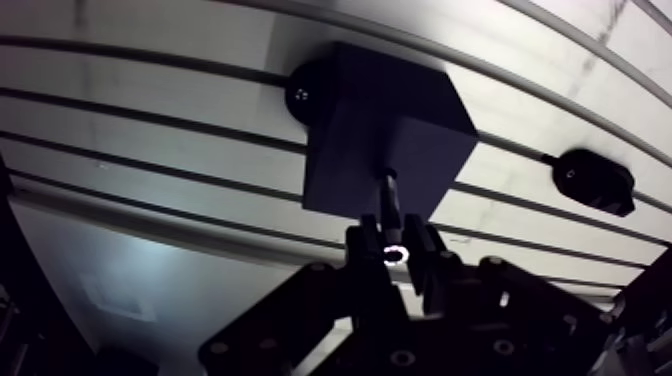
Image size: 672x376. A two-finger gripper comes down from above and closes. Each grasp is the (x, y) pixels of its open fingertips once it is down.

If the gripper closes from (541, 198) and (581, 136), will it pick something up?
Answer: No

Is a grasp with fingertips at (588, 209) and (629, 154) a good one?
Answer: Yes

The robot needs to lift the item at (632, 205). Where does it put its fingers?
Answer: [[587, 209], [622, 149]]

